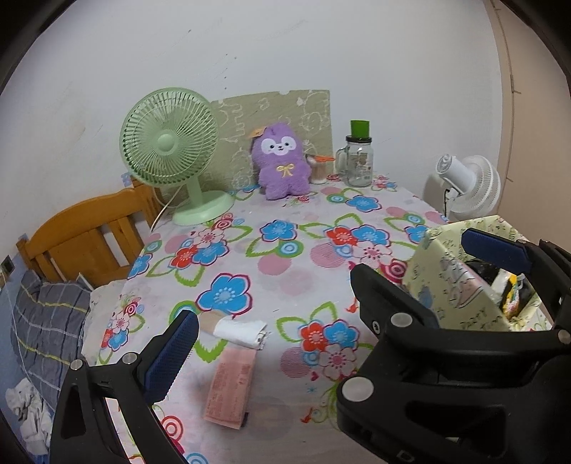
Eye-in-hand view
Can I get the width of the purple plush toy at column 282, row 161? -> ~13 centimeters
